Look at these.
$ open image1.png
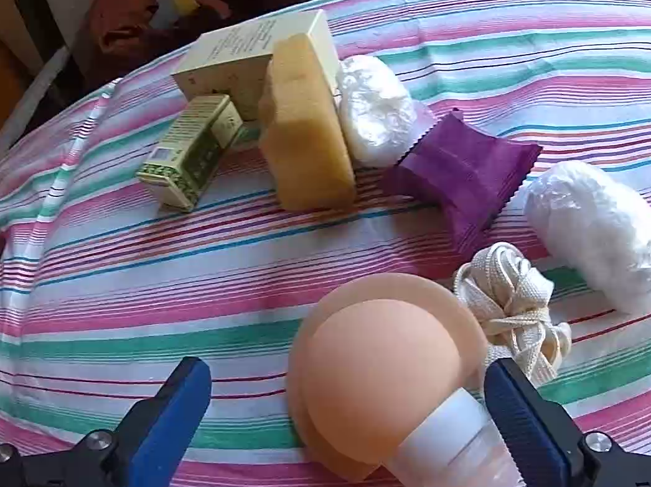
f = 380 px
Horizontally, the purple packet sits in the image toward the right.
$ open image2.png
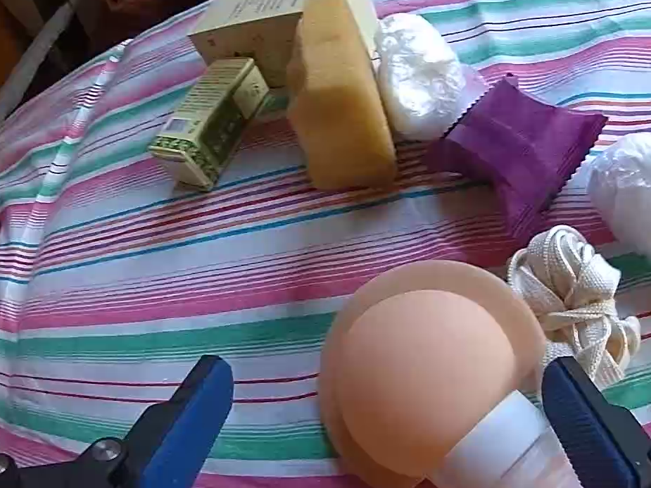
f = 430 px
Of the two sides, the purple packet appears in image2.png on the right.
